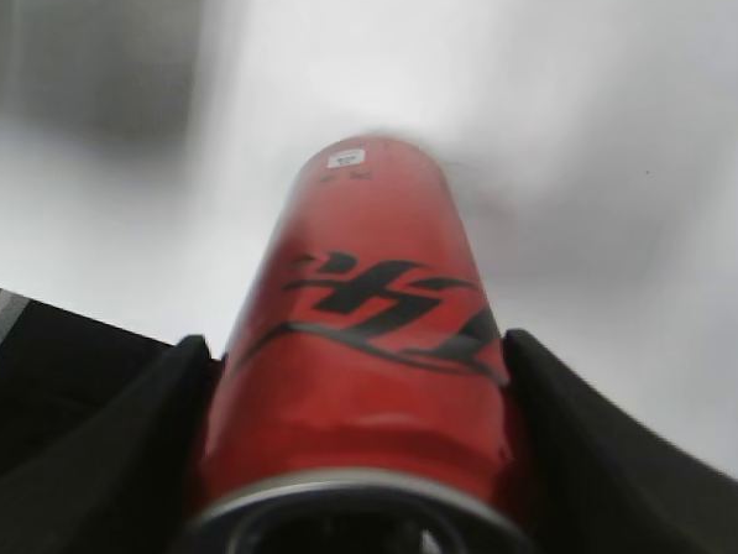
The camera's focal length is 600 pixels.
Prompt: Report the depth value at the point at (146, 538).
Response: Approximately 8.4 cm

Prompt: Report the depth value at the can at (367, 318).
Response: Approximately 9.7 cm

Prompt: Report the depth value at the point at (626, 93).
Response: Approximately 21.5 cm

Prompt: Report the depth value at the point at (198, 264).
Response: Approximately 24.0 cm

